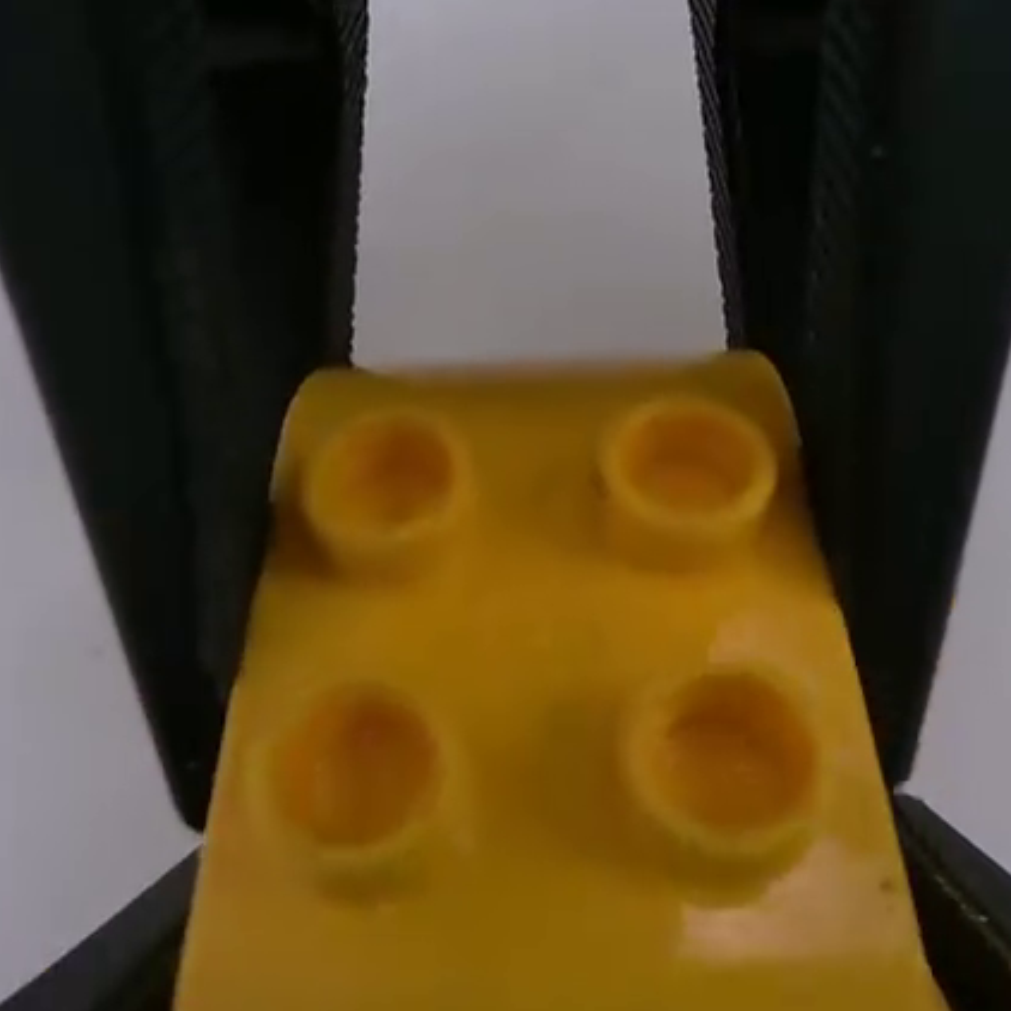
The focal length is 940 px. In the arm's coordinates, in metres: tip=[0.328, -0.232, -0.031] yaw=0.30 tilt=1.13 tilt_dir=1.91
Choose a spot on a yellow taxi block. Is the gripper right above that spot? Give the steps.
Yellow taxi block: at (537, 657)
Where the gripper would land: (574, 861)
Offset right in the picture: about 0.002 m
Offset up in the picture: about -0.007 m (measured in the arm's xy plane; from this camera angle, the point appears above the landing spot)
Picture right, in the arm's axes = (cos(yaw), sin(yaw)) = (cos(0.30), sin(0.30)) = (0.955, 0.296)
Picture up, in the arm's axes = (-sin(yaw), cos(yaw)) = (-0.296, 0.955)
Move = offset right * picture right + offset up * picture up = 0.002 * (0.955, 0.296) + (-0.007) * (-0.296, 0.955) = (0.004, -0.006) m
New position = tip + move = (0.328, -0.232) + (0.004, -0.006) = (0.332, -0.238) m
Length of the move = sqrt(0.004^2 + (-0.006)^2) = 0.007 m
Lined up (within 0.02 m)? 0.007 < 0.02, so yes
